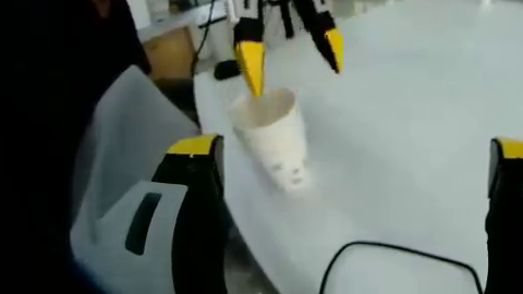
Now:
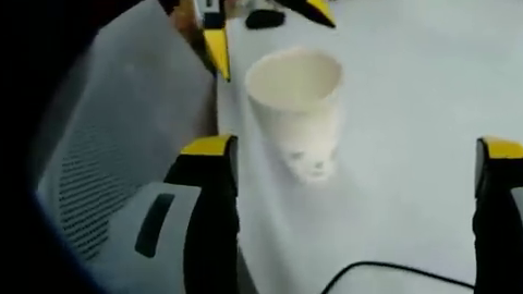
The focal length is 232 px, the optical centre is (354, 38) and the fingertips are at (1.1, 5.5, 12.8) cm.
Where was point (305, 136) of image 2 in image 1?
[282, 151]
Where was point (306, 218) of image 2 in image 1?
[294, 214]
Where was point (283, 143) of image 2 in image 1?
[265, 159]
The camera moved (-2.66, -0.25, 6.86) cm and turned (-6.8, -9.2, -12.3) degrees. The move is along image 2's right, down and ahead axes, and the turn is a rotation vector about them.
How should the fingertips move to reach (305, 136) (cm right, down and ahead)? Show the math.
In image 1: (282, 151)
Lens distortion: too large to triangulate
Estimated depth ≈ 14.2 cm
Right of the camera ≈ -3.3 cm
Down from the camera ≈ 6.6 cm
Offset = (right, down, depth) - fingertips = (-3.3, 6.6, 14.2) - (1.1, 5.5, 12.8) = (-4.4, 1.1, 1.4) cm
Between the fingers? maybe
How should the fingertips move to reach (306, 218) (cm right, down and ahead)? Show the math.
In image 1: (294, 214)
Lens distortion: large, but it mostly cancels out here
With the camera's turn undone = (294, 214) rotated by (6.8, 9.2, 12.3) degrees = (306, 158)
Disparity in y = 158 - 218 = -60 px
Pixels from centre = 158 - 38 = 120 px
Depth = (focal length × move down - pixels from centre × move ahead) / disparity = (232 × (-0.25) - 120 × 6.86) / (-60) = (-58 - 823.2) / (-60) = -881.2 / (-60) = 14.7 cm
Right of the camera ≈ -4.0 cm
Down from the camera ≈ 15.1 cm
Offset = (right, down, depth) - fingertips = (-4.0, 15.1, 14.7) - (1.1, 5.5, 12.8) = (-5.1, 9.6, 1.9) cm
Between the fingers? no
